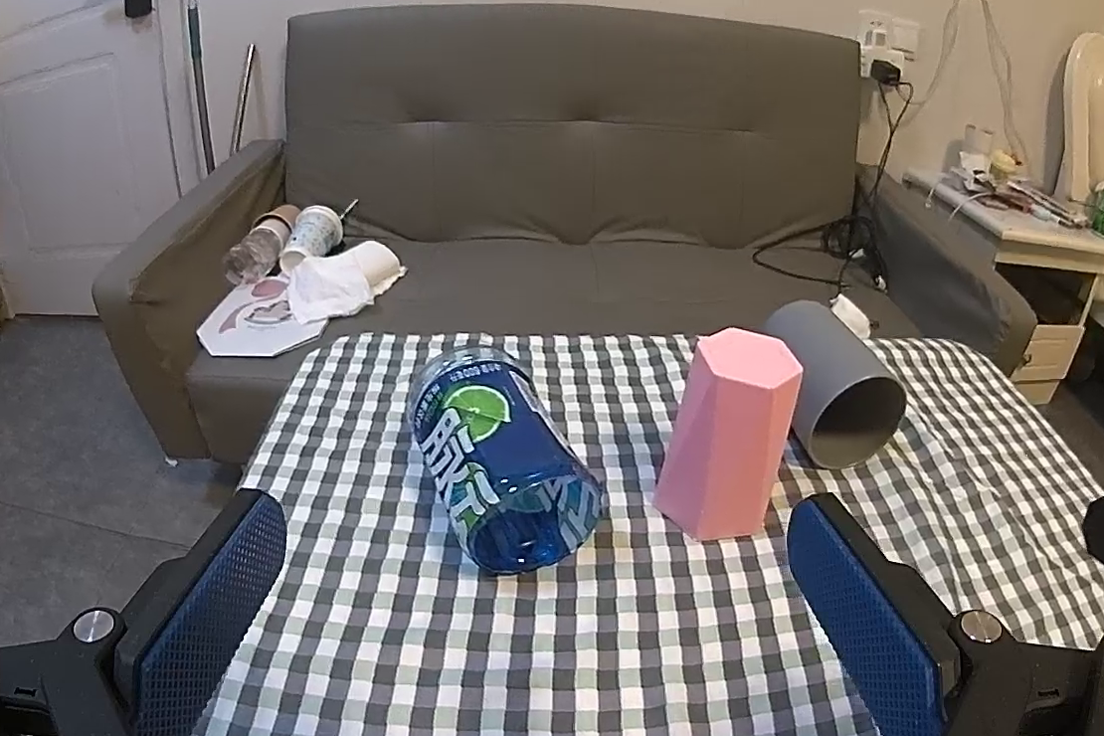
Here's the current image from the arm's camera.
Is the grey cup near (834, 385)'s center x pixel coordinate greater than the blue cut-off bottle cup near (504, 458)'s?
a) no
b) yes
b

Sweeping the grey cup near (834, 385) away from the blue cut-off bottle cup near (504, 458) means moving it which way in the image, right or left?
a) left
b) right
b

